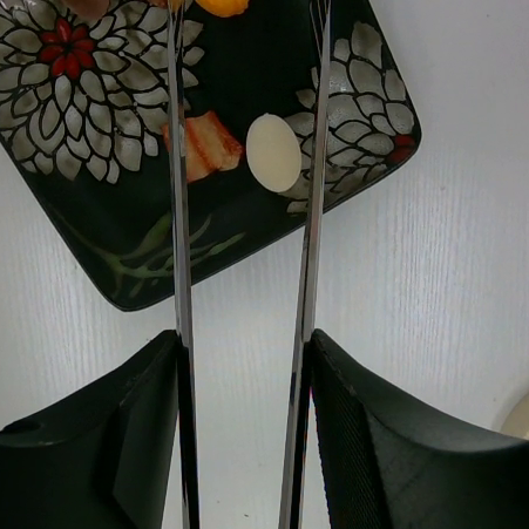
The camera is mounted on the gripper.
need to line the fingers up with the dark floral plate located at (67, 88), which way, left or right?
left
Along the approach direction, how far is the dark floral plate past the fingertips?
~153 mm
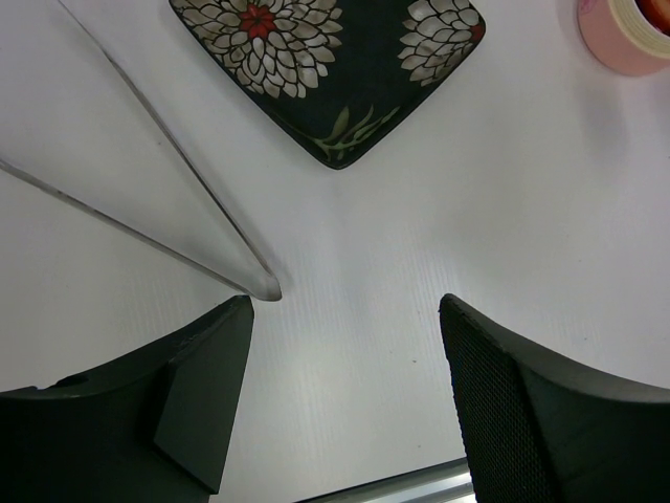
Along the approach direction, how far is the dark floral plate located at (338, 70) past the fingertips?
~252 mm
